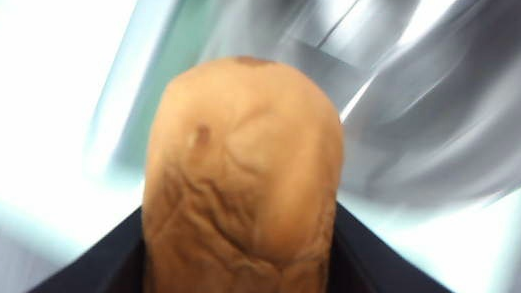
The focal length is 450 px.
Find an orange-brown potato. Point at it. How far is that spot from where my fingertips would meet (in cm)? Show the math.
Where the fingertips would meet: pixel (237, 207), depth ≈ 12.3 cm
Orange-brown potato: pixel (247, 148), depth ≈ 8.3 cm
Forward = object depth - fingertip depth = 8.3 - 12.3 = -4.0 cm
Right of the fingertips ≈ 0.2 cm
Down from the fingertips ≈ -2.1 cm
Total distance = √(forward² + right² + down²) = √((-4.0)² + 0.2² + (-2.1)²) = 4.5 cm
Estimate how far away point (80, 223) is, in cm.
26.3
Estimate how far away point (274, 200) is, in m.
0.082
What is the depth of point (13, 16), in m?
0.290
